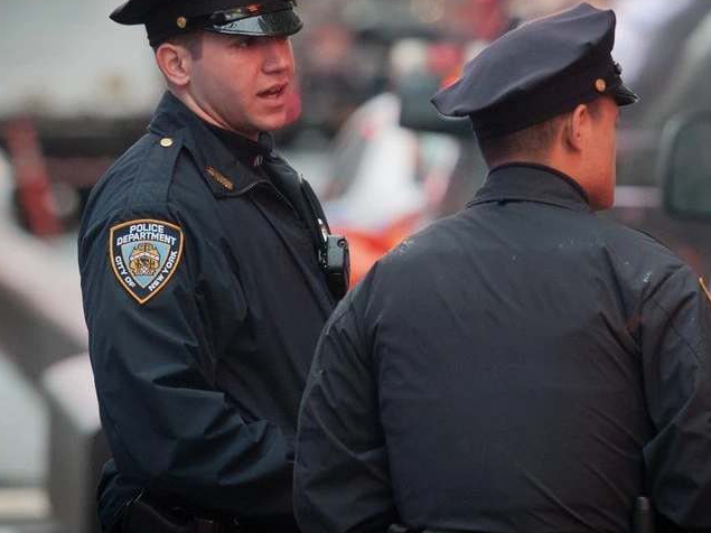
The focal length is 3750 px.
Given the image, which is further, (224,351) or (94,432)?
(94,432)

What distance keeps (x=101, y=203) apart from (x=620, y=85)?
1.28 m

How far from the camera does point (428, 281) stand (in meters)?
5.84

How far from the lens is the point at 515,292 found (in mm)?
5728

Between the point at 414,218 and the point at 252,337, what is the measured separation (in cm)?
1413

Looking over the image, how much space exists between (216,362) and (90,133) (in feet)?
131

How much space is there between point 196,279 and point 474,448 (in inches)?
40.0

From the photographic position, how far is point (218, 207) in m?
6.79

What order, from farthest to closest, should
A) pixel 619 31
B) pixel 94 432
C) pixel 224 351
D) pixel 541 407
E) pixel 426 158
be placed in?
pixel 426 158, pixel 619 31, pixel 94 432, pixel 224 351, pixel 541 407

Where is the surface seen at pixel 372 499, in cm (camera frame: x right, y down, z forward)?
(3, 37, 593)

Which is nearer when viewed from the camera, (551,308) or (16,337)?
(551,308)

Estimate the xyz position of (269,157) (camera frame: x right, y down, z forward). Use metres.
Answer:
(-0.17, -0.21, 7.21)

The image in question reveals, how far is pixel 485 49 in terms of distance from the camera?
238 inches

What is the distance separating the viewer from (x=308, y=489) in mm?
5924

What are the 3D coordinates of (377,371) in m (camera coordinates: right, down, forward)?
(0.04, 0.16, 5.89)

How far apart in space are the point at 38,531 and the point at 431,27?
38.1 metres

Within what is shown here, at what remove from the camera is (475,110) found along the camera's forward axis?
18.9 ft

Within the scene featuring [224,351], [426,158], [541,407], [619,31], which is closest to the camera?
[541,407]

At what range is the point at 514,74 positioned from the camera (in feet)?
18.9

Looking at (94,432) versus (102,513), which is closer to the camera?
(102,513)

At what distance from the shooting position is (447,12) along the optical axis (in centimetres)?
4068

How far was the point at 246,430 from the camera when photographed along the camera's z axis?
21.3ft

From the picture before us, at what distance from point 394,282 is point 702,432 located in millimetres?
650
